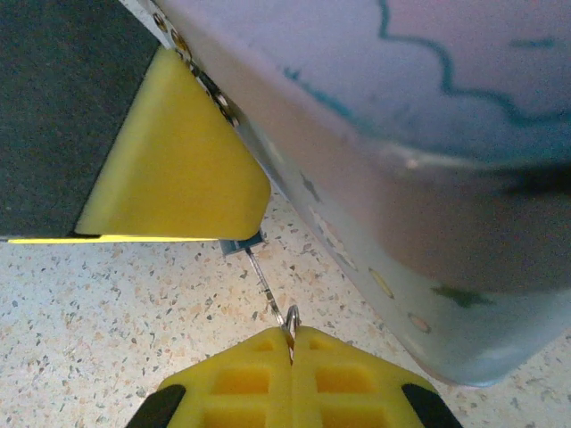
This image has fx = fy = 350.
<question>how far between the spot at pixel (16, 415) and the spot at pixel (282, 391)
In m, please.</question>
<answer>0.147 m.</answer>
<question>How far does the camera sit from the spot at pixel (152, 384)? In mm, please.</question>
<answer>132 mm.</answer>
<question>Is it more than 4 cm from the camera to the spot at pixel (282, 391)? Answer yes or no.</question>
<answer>Yes.</answer>
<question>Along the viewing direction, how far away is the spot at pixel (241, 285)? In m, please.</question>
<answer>0.139 m.</answer>
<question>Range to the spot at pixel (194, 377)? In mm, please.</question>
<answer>67 mm.</answer>
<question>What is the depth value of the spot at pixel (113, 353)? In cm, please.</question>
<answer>14.2 cm.</answer>
